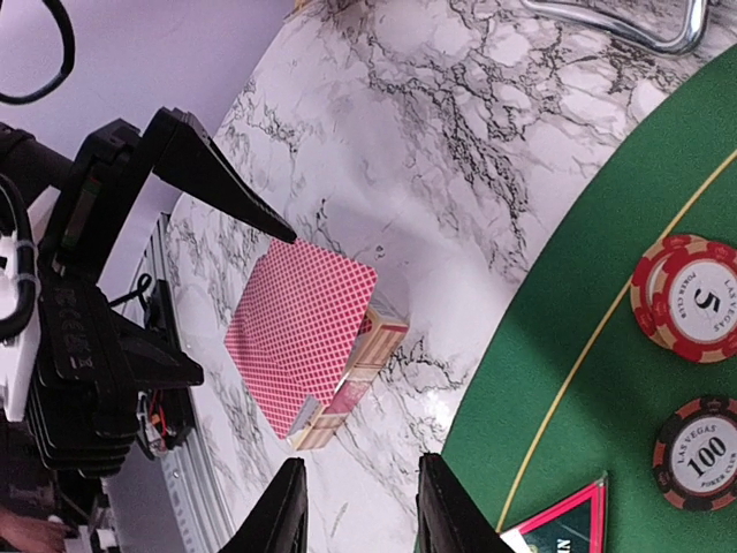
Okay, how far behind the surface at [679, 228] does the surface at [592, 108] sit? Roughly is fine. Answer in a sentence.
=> The additional distance from the camera to the surface at [592, 108], beyond the surface at [679, 228], is 3 centimeters.
